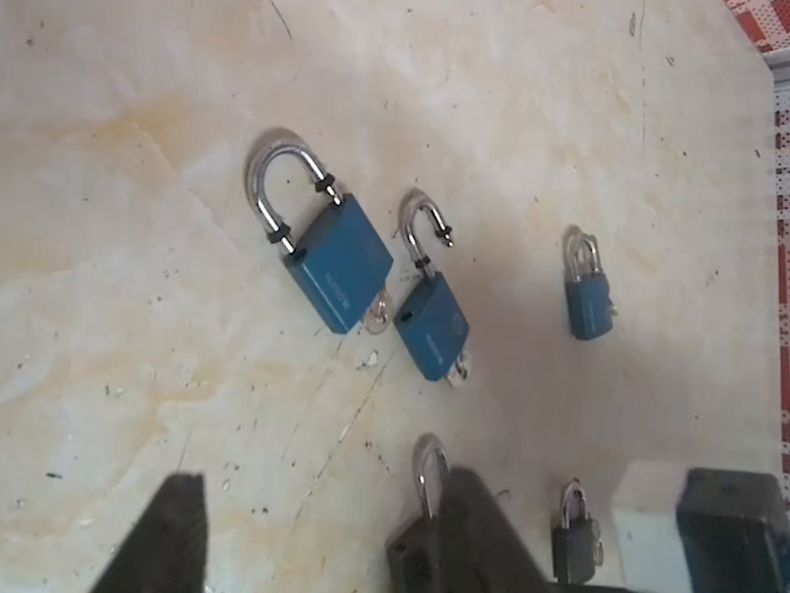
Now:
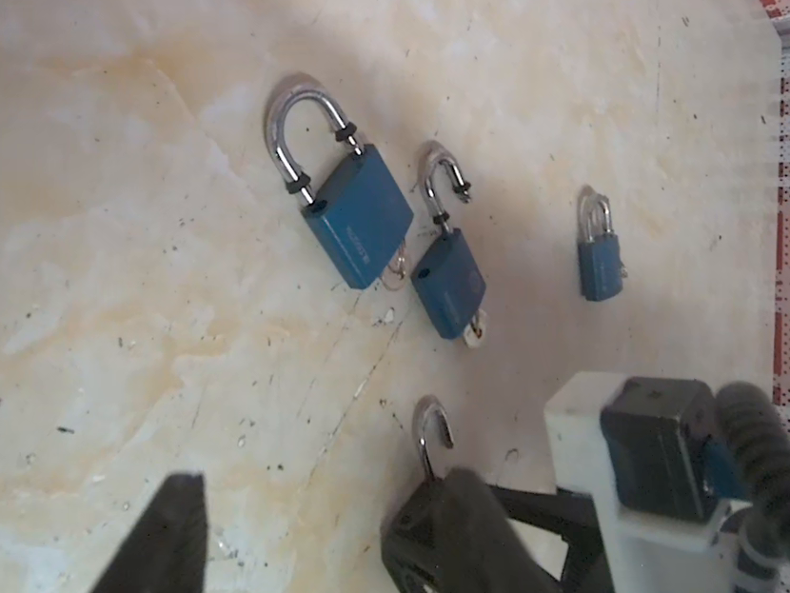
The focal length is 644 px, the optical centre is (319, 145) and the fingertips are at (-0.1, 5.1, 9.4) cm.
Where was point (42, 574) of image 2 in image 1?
out of view
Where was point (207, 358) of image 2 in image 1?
[192, 404]
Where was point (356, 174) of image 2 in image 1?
[335, 223]
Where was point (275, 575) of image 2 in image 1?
out of view
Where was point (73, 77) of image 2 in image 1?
[63, 142]
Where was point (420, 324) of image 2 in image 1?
[404, 366]
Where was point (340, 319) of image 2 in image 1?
[323, 363]
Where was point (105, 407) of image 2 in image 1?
[92, 453]
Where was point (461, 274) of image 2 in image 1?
[443, 317]
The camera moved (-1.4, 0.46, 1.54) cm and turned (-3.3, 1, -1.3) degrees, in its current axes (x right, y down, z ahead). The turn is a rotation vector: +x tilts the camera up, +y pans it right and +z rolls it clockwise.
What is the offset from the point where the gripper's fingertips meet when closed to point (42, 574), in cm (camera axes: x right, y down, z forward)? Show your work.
Same point in image 1: out of view, so can't triangulate
Depth ≈ 18.9 cm
Right of the camera ≈ -8.2 cm
Down from the camera ≈ 11.8 cm
Offset = (right, down, depth) − fingertips = (-8.2, 11.8, 18.9) − (-0.1, 5.1, 9.4) = (-8.1, 6.7, 9.5) cm
Is that point where the fingertips would close? no
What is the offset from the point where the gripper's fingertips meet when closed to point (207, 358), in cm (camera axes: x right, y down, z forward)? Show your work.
Same point in image 1: (192, 404)
Lens distortion: small
Without the rotation = (192, 404) rotated by (3.3, -1, 1.3) degrees = (178, 360)
Parallax in x = 178 − 207 = -29 px
Pixels from centre = 178 − 319 = -141 px
Depth = (focal length × move right − pixels from centre × move ahead) ÷ parallax = (644 × (-1.4) − (-141) × 1.54) ÷ (-29) = (-901.6 − (-217.14)) ÷ (-29) = -684.46 ÷ (-29) = 23.6 cm
Right of the camera ≈ -4.1 cm
Down from the camera ≈ 7.3 cm
Offset = (right, down, depth) − fingertips = (-4.1, 7.3, 23.6) − (-0.1, 5.1, 9.4) = (-4.0, 2.2, 14.2) cm
Is that point where the fingertips would close? no
